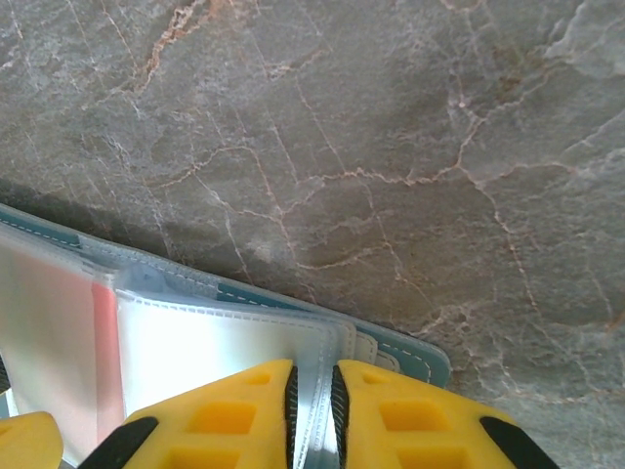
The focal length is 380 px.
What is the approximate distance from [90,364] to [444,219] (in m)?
0.112

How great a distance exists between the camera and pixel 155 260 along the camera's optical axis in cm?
10.2

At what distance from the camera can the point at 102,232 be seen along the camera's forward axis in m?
0.109

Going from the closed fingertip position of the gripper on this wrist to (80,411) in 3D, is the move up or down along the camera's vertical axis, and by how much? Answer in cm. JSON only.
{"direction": "down", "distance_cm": 2.5}

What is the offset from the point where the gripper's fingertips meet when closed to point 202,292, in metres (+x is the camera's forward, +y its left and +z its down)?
(0.004, 0.029, -0.020)

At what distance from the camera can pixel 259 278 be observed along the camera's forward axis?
9.6 centimetres

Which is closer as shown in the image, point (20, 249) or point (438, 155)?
point (438, 155)

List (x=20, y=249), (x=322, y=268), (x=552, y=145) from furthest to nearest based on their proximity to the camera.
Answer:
(x=20, y=249) → (x=322, y=268) → (x=552, y=145)

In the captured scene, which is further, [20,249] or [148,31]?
[20,249]

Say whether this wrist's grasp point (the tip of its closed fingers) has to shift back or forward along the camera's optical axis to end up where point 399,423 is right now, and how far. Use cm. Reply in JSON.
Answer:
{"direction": "back", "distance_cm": 2.2}

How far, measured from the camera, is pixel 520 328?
3.11 inches

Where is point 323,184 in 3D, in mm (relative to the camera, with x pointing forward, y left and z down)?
(83, -2, -10)

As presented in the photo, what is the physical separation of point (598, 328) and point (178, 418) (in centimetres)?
8.0

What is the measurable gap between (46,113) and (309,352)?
94mm

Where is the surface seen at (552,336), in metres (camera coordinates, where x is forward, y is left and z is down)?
(0.077, -0.048, 0.021)

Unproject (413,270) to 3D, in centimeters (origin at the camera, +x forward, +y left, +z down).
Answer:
(8.3, -2.1, 0.8)

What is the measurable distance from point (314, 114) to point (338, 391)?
5.9 centimetres

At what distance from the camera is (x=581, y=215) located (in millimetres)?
69

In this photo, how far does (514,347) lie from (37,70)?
0.134 metres

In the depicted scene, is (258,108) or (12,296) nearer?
(258,108)

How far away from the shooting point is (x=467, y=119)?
0.070 meters

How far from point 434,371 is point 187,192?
0.073 metres

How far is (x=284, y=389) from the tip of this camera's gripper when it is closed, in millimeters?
21

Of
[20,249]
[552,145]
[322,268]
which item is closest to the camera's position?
[552,145]

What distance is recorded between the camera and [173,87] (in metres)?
0.088

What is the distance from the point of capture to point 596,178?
0.066m

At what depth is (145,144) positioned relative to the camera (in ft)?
0.312
